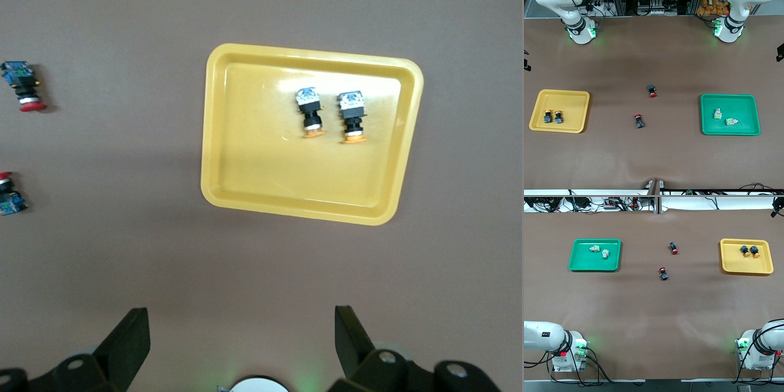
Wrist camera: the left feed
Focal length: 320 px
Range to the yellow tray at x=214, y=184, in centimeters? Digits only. 55.7
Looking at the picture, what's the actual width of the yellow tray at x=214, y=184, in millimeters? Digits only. 332
